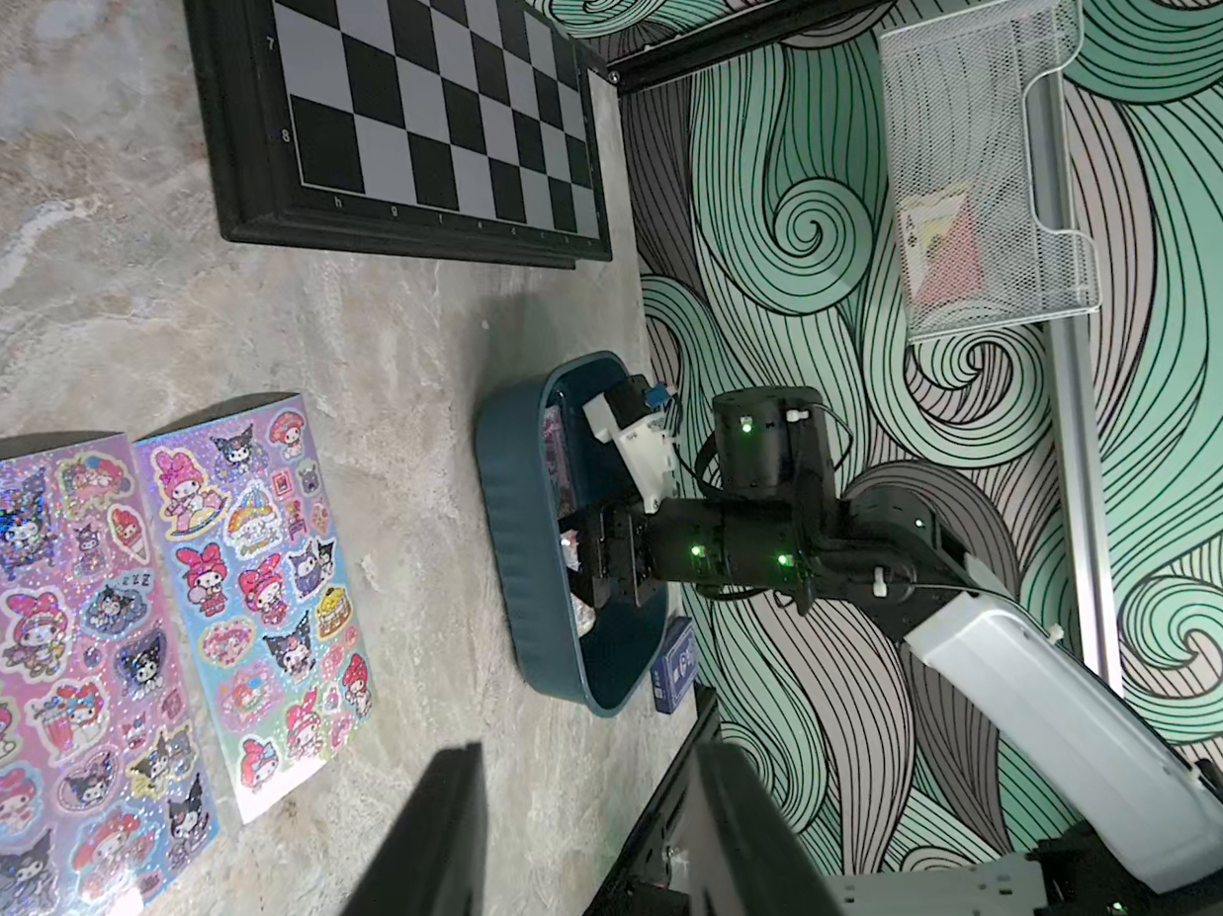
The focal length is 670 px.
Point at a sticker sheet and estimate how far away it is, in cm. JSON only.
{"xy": [235, 482], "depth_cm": 31.3}
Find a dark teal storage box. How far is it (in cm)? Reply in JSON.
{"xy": [571, 655], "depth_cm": 45.1}
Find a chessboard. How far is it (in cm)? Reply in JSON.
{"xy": [393, 91], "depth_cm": 38.2}
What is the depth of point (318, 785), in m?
0.342
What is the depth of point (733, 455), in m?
0.440
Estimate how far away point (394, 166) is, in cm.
37.6
